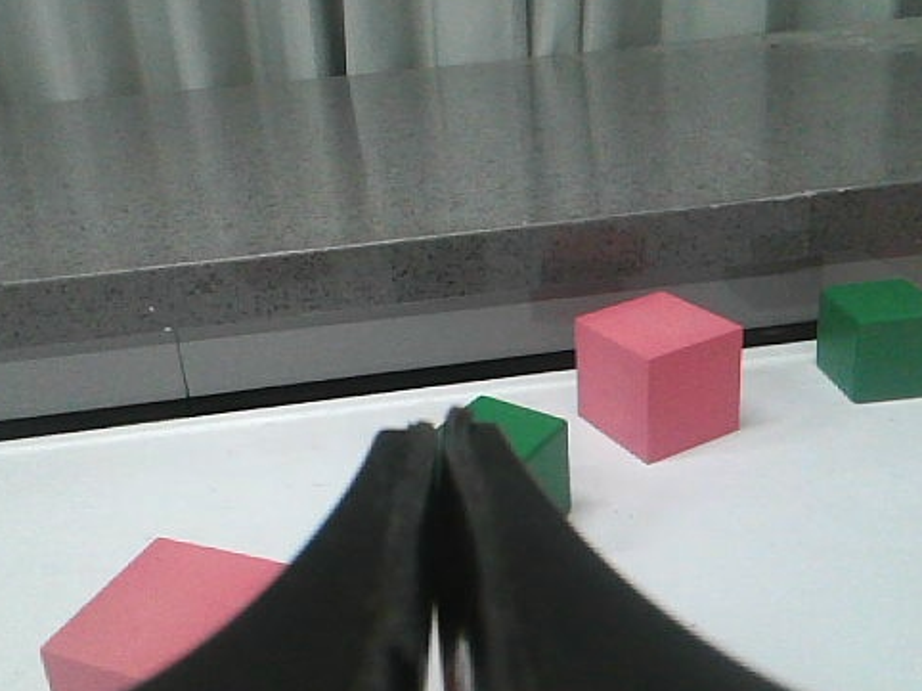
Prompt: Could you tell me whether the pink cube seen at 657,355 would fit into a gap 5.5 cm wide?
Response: no

